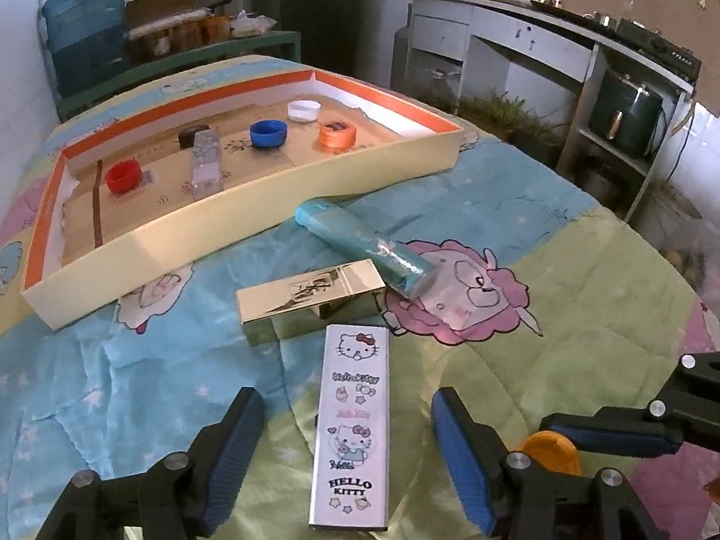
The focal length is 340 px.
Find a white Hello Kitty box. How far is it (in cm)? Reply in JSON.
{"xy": [350, 425], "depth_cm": 10.8}
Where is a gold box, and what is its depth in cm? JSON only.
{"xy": [312, 298], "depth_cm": 13.3}
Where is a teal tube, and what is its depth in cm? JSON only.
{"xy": [360, 241], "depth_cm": 16.4}
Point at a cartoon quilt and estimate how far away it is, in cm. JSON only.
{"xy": [545, 229], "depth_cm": 19.9}
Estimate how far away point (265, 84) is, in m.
0.311
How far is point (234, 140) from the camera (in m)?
0.247
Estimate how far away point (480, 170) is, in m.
0.242
